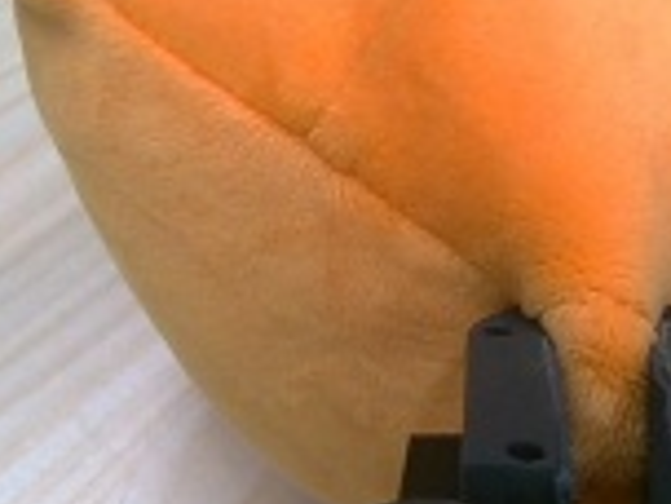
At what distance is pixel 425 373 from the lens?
10.6 centimetres

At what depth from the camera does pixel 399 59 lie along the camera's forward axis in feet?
0.38

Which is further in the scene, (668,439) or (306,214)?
(306,214)

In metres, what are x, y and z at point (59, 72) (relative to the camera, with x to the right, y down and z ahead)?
(-0.028, -0.018, 0.109)

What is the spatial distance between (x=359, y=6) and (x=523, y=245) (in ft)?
0.13

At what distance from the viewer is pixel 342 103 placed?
0.12 meters

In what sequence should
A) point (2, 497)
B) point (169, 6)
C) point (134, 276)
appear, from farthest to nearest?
point (2, 497) → point (134, 276) → point (169, 6)

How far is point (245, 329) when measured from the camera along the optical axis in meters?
0.12

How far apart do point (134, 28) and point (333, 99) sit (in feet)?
0.08

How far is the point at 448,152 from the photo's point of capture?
11.3 cm

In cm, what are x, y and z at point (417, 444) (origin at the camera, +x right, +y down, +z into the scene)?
(0.8, 1.9, 9.2)

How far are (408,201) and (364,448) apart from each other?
35 mm

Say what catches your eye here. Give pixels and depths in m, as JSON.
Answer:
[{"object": "orange plush toy", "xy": [456, 121], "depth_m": 0.112}]

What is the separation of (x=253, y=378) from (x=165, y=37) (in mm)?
41

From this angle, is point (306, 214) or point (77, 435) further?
point (77, 435)

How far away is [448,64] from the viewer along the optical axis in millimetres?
112

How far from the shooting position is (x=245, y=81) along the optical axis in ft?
0.40

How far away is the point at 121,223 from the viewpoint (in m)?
0.12
